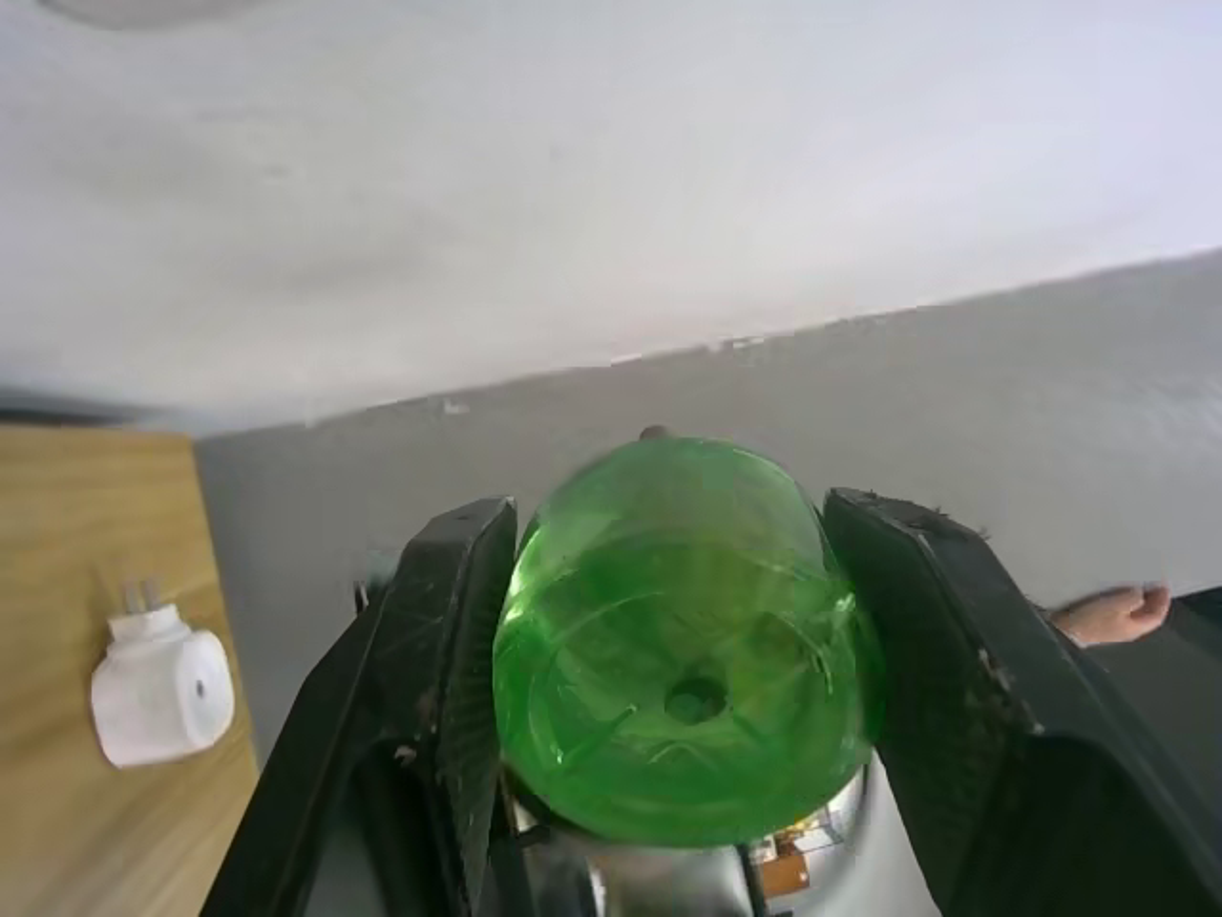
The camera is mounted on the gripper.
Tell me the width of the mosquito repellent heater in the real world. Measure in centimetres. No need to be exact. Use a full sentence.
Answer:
The mosquito repellent heater is approximately 6 centimeters in width.
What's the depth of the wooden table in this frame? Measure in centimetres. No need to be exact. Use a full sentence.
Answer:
The wooden table sits 34 centimeters from the camera.
